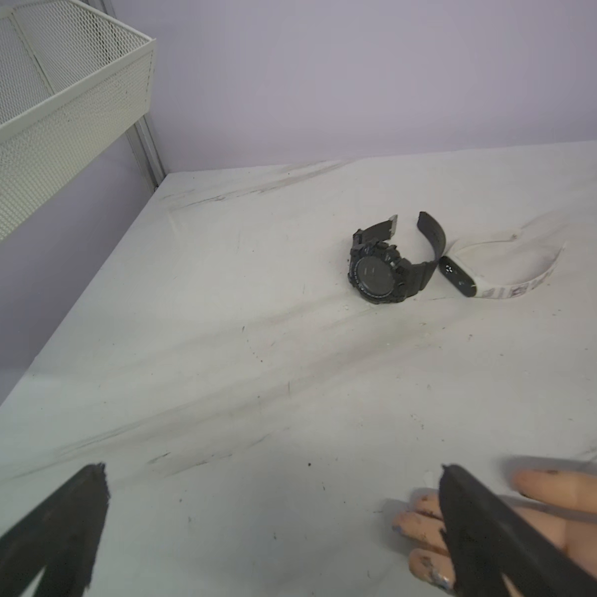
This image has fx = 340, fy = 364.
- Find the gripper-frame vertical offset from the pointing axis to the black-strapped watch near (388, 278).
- The gripper should go 29 millimeters down.
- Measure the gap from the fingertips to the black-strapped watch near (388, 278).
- That's about 219 millimeters.
